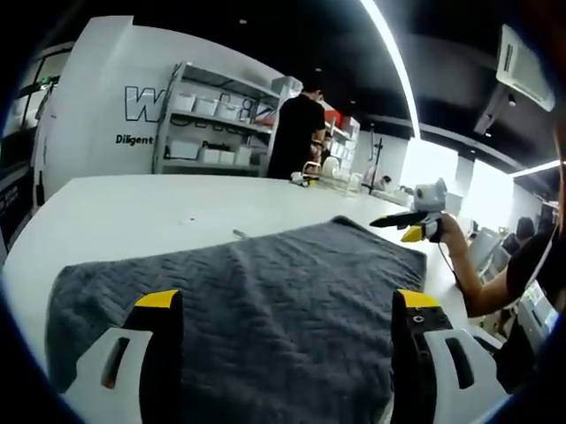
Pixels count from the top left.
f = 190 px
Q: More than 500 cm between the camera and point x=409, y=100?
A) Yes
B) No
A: B)
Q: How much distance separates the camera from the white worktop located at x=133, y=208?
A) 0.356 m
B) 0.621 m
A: A)
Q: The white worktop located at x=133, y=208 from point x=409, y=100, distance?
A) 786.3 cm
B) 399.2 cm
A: B)
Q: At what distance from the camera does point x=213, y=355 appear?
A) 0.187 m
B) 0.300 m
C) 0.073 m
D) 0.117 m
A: D)
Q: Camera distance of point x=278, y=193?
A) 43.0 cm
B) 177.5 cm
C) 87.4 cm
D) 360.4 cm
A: C)
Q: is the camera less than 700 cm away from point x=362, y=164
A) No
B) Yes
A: B)
